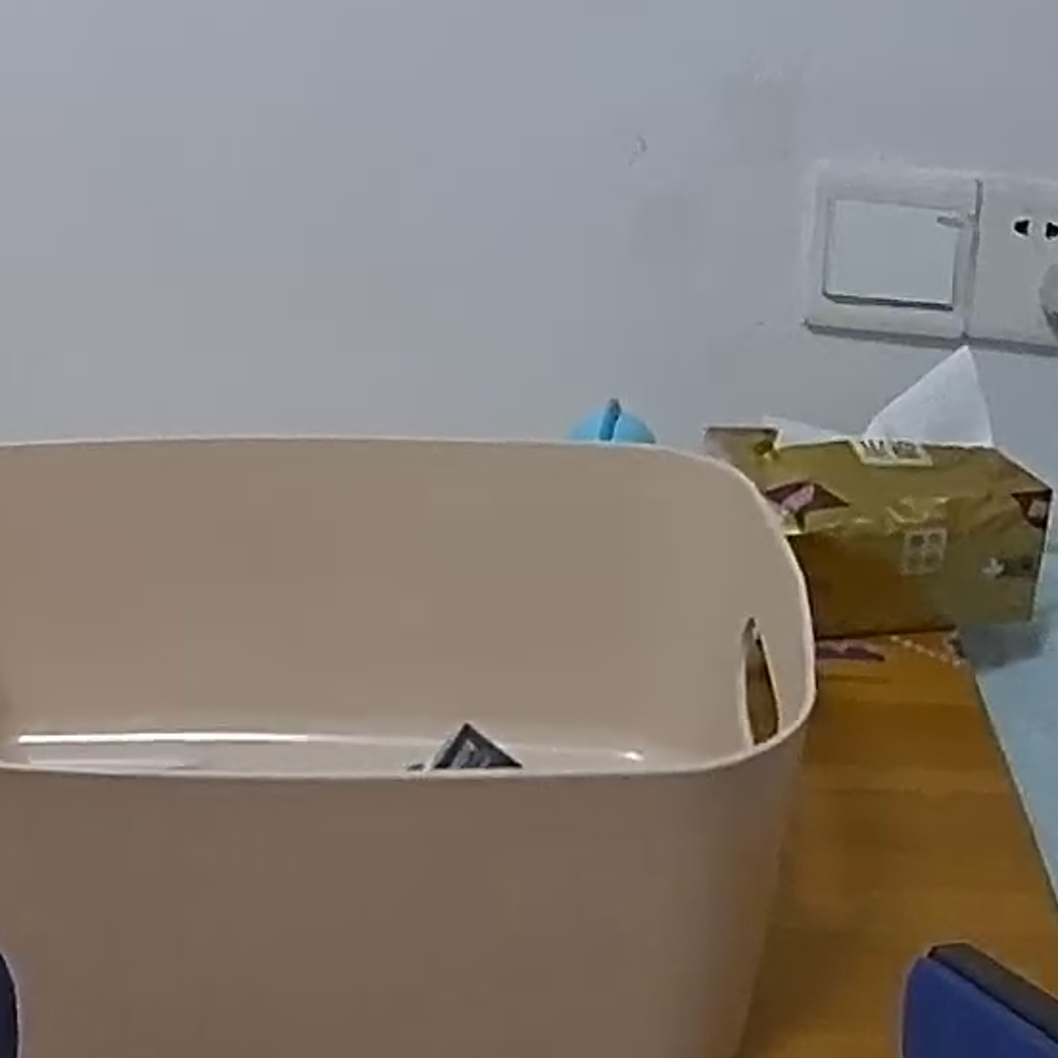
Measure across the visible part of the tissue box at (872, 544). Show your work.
Physical size ≈ 8.6 cm
Edges: (864, 634), (882, 437)
Size in pixels = √((882 − 864)² + (634 − 437)²) = 198 px
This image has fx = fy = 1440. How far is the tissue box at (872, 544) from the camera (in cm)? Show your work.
Distance = focal length × physical size ÷ size in pixels = 1440 × 8.6 ÷ 198 = 62.5 cm
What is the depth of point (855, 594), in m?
0.59
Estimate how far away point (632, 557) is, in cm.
47.8
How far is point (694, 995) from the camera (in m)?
0.33
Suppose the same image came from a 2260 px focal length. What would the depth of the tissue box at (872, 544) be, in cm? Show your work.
Distance = focal length × physical size ÷ size in pixels = 2260 × 8.6 ÷ 198 = 98.2 cm
